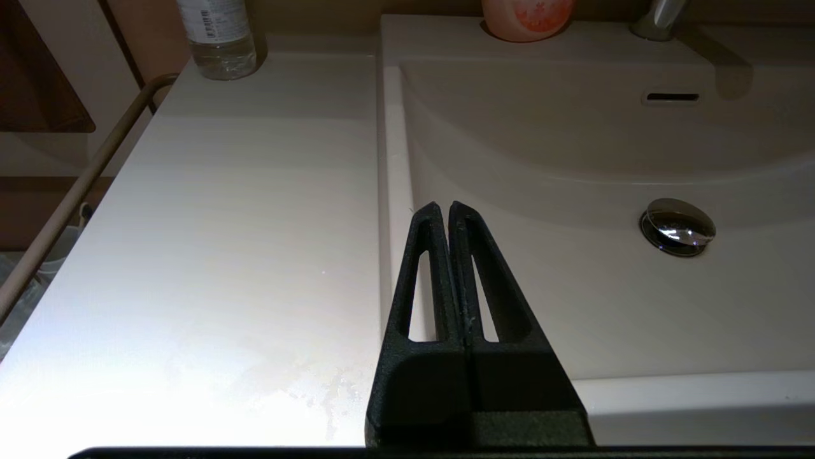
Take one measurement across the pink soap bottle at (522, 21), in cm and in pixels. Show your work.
Real size ≈ 9.2 cm
Endpoints: (486, 21), (567, 21)
Size in the image = 567 - 486 = 81 px
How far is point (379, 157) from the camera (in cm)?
34.3
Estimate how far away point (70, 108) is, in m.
0.568
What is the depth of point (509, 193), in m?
0.447
